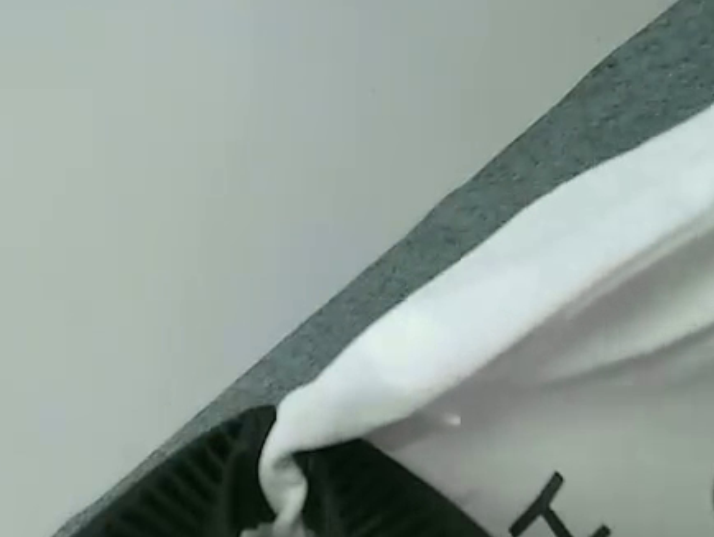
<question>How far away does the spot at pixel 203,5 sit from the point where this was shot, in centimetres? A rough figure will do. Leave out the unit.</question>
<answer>51</answer>
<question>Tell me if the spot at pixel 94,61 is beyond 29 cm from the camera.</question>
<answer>yep</answer>
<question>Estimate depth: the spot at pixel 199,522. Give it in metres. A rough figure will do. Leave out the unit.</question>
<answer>0.10</answer>
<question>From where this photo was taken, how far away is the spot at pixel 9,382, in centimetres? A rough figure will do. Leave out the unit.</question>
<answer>52</answer>
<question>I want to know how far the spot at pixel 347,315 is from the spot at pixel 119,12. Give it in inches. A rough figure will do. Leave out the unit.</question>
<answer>11</answer>
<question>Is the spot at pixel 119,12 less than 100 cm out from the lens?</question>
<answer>yep</answer>
